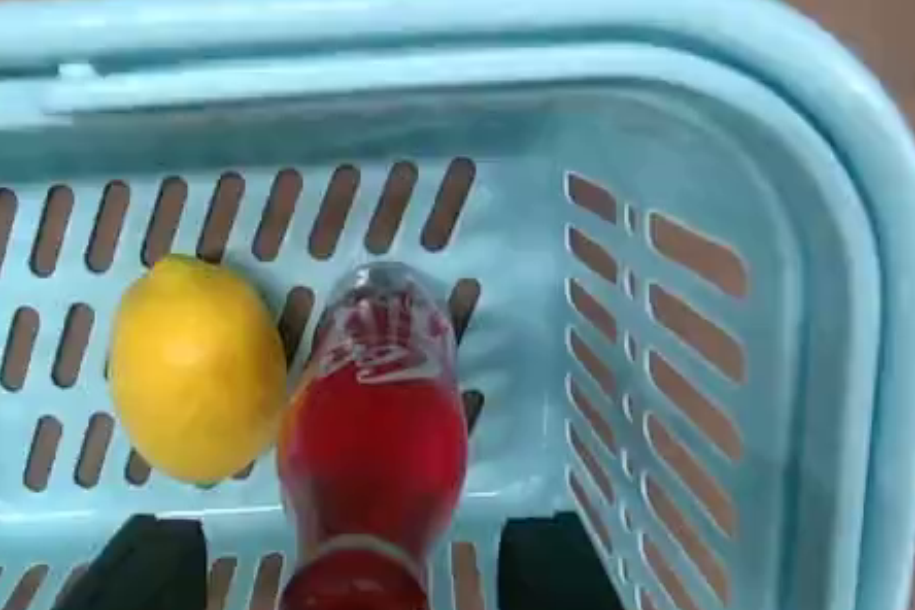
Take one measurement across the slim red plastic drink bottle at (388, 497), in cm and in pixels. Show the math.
Physical size ≈ 4.3 cm
Edges: (280, 480), (453, 508)
Size in pixels = √((453 - 280)² + (508 - 480)²) = 175 px
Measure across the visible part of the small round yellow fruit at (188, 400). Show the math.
Physical size ≈ 7.6 cm
Edges: (167, 475), (226, 267)
Size in pixels = √((226 - 167)² + (475 - 267)²) = 216 px
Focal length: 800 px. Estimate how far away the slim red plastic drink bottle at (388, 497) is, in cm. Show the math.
Distance from the camera = focal length × physical size / size in pixels = 800 × 4.3 / 175 = 19.7 cm
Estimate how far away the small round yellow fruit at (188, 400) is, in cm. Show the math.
Distance from the camera = focal length × physical size / size in pixels = 800 × 7.6 / 216 = 28.1 cm
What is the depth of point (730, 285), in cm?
17.0
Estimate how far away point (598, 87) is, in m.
0.132
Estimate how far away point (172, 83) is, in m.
0.122
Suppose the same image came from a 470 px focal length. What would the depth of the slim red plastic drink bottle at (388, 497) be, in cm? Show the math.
Distance from the camera = focal length × physical size / size in pixels = 470 × 4.3 / 175 = 11.5 cm
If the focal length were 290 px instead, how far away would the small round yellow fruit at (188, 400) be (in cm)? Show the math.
Distance from the camera = focal length × physical size / size in pixels = 290 × 7.6 / 216 = 10.2 cm
